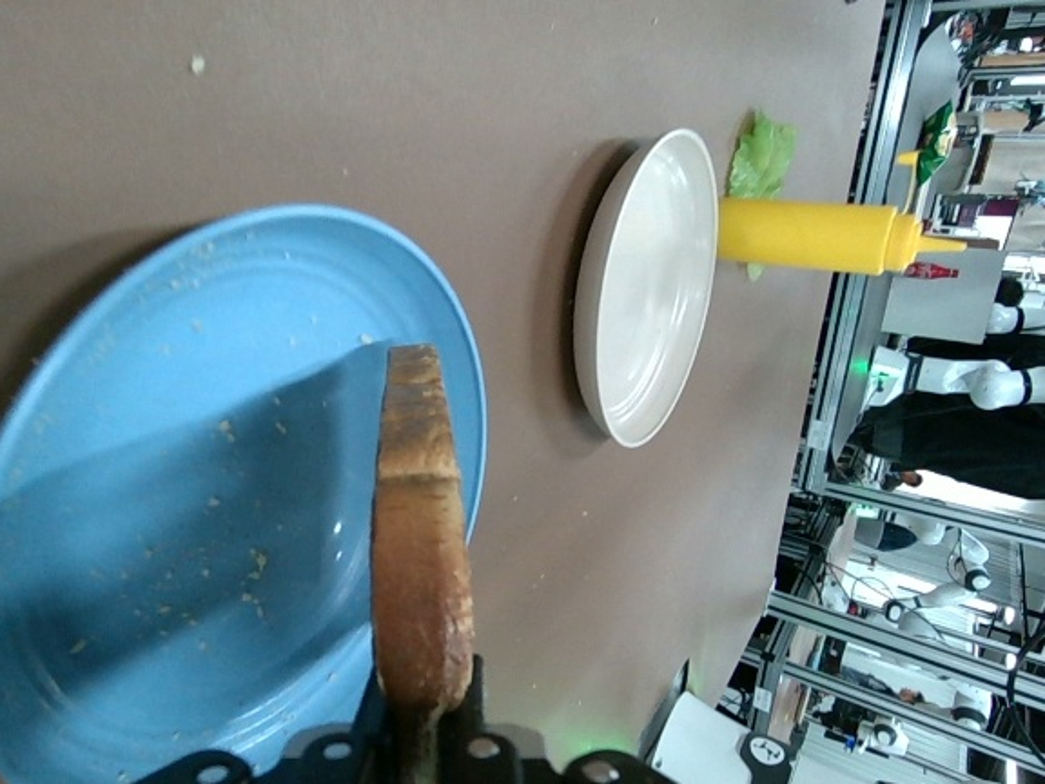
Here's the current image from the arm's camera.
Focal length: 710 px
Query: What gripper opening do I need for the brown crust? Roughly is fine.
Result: 0.02 meters, roughly.
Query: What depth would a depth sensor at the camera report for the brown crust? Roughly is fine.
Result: 0.13 meters.
